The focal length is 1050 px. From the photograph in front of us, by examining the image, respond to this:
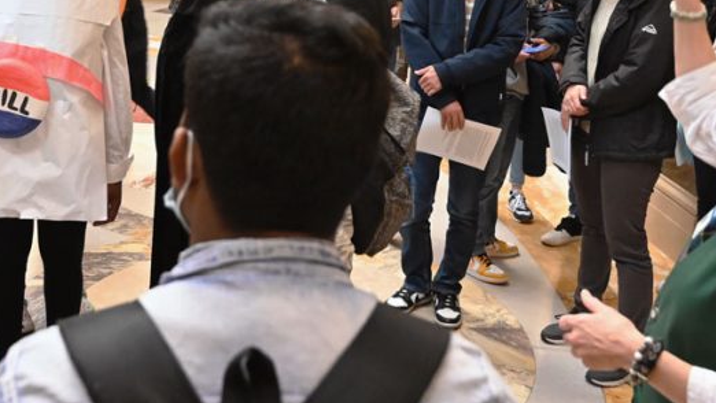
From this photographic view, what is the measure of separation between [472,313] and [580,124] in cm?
98

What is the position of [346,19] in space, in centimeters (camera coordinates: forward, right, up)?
(105, -1, 18)

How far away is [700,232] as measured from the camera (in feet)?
6.62

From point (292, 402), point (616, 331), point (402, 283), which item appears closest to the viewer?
point (292, 402)

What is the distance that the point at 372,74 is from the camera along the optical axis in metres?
1.06

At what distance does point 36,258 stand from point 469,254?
1.91 meters

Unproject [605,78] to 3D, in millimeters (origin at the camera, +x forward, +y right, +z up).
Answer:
(3900, 893, 448)

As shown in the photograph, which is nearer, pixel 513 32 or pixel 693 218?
pixel 513 32

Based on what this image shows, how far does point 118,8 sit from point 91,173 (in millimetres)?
481

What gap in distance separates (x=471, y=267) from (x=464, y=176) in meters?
0.83

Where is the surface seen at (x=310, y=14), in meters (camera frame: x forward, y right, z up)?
(1.03, -0.05, 0.19)

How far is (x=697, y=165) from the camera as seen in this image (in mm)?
4407

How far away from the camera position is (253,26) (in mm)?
1015

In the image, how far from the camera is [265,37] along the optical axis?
3.30 feet

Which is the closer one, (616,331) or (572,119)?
(616,331)

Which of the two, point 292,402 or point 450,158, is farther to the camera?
point 450,158

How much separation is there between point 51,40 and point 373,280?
234 cm

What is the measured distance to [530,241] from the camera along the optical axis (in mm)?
5550

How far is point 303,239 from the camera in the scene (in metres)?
1.04

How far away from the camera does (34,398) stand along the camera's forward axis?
3.11ft

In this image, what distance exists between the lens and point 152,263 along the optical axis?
3.16 metres

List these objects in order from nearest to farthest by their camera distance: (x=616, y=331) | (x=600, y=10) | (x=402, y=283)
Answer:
(x=616, y=331) < (x=600, y=10) < (x=402, y=283)

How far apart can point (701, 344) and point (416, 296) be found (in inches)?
106
